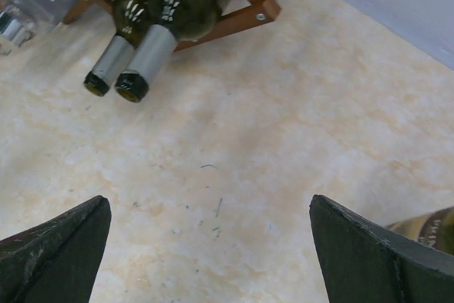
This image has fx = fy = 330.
**If you push the black cap at (131, 85) sideways from its right side, as seen from the camera, does it move away from the gripper or toward the gripper?**
Away from the gripper

**Which gripper side, left or right, should face away from the wine bottle at (131, 18) for a sideways push, as the camera sees it?**
Right

**Which half of the photo could you skip when looking for the wine bottle at (131, 18), right or left?**
Right

